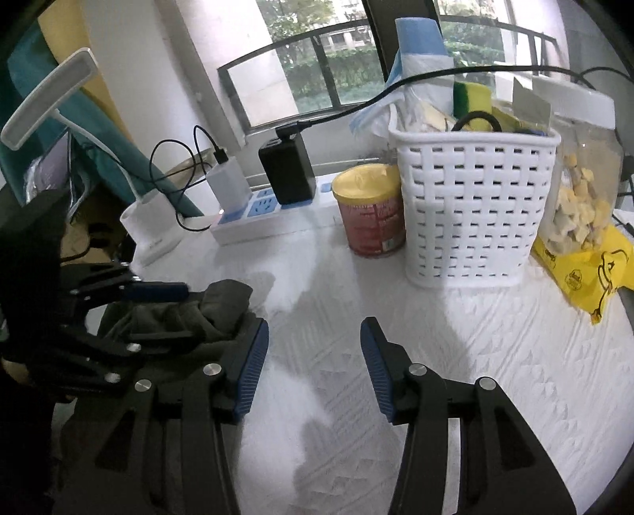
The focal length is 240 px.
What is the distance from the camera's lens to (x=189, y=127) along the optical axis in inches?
53.92

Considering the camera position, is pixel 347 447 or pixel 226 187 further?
pixel 226 187

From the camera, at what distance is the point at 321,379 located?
0.143 metres

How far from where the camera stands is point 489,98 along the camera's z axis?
102mm

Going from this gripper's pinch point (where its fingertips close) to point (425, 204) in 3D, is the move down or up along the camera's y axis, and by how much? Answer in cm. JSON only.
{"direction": "up", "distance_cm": 6.5}

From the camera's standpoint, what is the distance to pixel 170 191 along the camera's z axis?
0.328 meters

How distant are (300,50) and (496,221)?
1742 mm

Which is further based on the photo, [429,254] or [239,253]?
[239,253]

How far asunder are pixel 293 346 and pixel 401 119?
164mm

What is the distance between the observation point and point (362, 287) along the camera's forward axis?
184 mm

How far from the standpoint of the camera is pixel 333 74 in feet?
4.305

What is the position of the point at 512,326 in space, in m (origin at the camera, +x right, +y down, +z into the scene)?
(0.132, 0.044, 0.118)

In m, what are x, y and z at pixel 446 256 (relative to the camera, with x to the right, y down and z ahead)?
(0.083, -0.002, 0.138)

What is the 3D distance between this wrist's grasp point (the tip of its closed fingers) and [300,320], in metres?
0.053

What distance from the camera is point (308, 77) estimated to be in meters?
1.353

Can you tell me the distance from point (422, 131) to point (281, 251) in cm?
17.7

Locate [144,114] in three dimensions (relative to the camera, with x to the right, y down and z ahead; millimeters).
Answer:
(-1025, -876, 1023)

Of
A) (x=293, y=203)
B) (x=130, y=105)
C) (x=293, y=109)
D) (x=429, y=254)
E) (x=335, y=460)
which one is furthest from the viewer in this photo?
(x=293, y=109)

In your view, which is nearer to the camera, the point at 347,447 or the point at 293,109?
the point at 347,447

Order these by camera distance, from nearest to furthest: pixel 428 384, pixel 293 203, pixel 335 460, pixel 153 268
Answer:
pixel 428 384 < pixel 335 460 < pixel 293 203 < pixel 153 268

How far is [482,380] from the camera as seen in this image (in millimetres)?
63

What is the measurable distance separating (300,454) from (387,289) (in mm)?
129

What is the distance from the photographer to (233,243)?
0.276 m

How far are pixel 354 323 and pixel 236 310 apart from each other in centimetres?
8.8

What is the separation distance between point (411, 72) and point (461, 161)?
0.259ft

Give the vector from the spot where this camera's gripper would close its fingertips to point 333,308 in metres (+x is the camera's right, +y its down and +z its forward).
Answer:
(0.013, 0.000, 0.050)

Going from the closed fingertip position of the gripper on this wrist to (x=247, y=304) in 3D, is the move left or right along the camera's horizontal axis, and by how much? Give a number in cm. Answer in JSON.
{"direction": "left", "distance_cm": 5.2}
